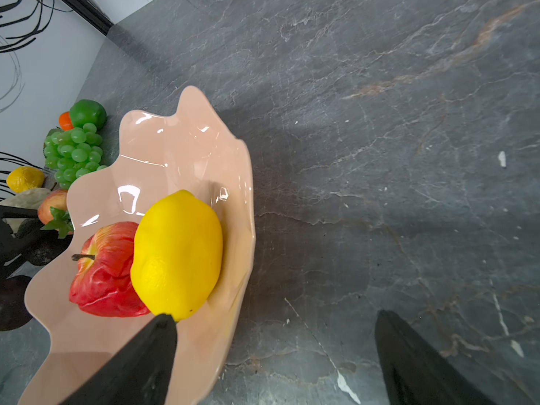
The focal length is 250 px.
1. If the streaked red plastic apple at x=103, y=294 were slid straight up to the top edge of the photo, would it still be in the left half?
yes
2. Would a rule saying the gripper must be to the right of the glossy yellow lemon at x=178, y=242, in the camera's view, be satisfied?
yes
